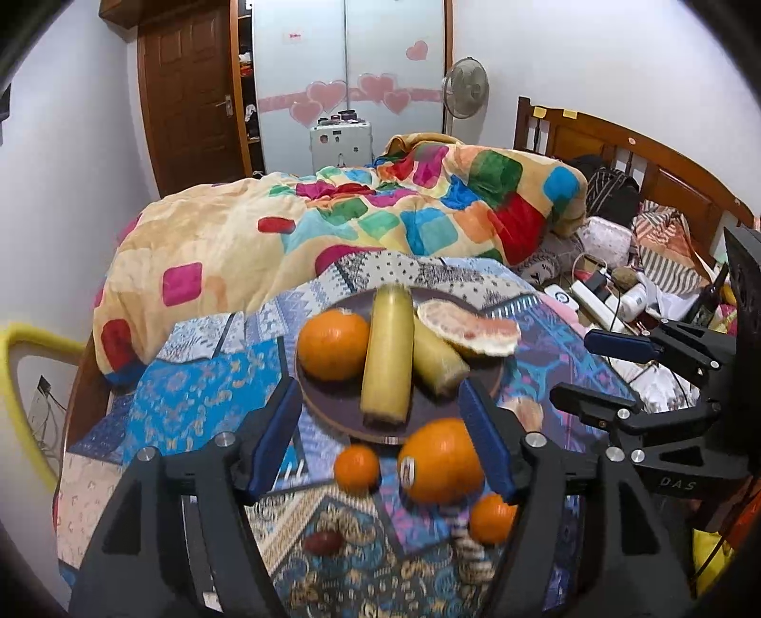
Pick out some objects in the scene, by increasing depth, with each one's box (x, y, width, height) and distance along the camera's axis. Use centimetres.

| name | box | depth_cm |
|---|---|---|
| orange fruit | [469, 493, 48, 52] | 13.3 |
| dark red date | [302, 531, 42, 26] | 14.0 |
| orange fruit | [398, 418, 86, 86] | 14.7 |
| orange fruit | [333, 444, 47, 52] | 17.4 |
| yellow corn cob | [360, 284, 54, 140] | 20.3 |
| yellow corn cob | [413, 317, 57, 79] | 22.4 |
| orange fruit | [297, 309, 73, 72] | 22.7 |
| brown round plate | [296, 288, 208, 157] | 23.2 |
| peeled pomelo piece | [417, 300, 104, 57] | 26.3 |
| colorful patterned blanket | [93, 134, 493, 250] | 49.7 |
| black backpack | [566, 154, 74, 75] | 75.5 |
| electric fan | [442, 57, 47, 78] | 131.0 |
| white metal case | [310, 115, 63, 59] | 145.9 |

